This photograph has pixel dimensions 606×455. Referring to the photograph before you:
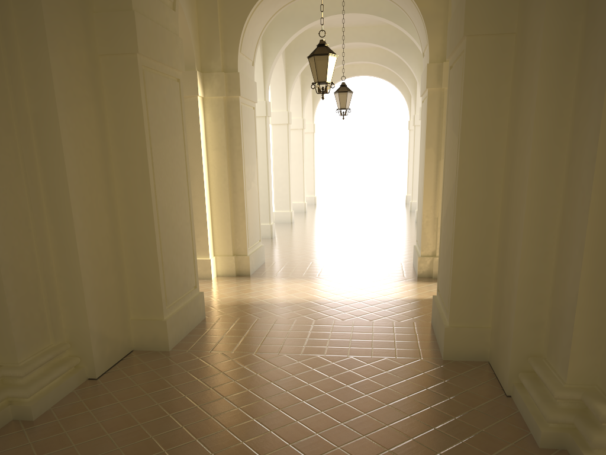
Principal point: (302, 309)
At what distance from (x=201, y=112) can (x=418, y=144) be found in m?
14.1

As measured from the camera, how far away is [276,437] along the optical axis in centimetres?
466

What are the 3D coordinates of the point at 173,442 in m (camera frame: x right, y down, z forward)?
(-1.15, 1.18, 4.62)

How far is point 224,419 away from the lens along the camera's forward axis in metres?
5.01

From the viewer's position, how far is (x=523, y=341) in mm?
5161

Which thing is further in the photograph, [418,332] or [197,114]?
[197,114]

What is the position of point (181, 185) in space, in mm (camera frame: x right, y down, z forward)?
(-1697, -1744, 7267)

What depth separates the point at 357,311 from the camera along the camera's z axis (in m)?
8.35

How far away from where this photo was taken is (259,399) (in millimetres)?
5402

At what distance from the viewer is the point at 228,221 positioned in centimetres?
1077

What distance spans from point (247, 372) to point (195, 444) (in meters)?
1.60

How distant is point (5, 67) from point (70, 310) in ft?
8.12

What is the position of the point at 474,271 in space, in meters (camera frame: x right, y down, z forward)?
(2.00, -0.45, 6.02)

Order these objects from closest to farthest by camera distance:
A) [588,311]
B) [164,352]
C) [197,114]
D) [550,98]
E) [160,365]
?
[588,311] → [550,98] → [160,365] → [164,352] → [197,114]

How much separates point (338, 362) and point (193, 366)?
1772mm

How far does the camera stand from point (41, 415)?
17.0 feet

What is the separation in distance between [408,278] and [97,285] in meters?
6.44

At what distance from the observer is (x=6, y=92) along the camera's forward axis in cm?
493

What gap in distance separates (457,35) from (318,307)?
443cm

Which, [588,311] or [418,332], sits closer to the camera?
[588,311]

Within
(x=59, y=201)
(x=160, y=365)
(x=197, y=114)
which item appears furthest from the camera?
(x=197, y=114)

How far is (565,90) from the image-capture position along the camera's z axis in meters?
4.49

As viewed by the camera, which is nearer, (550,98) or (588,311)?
(588,311)
